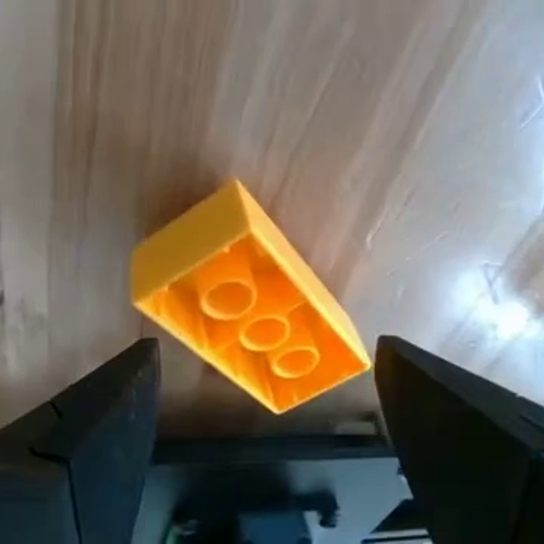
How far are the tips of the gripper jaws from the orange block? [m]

About 0.019 m

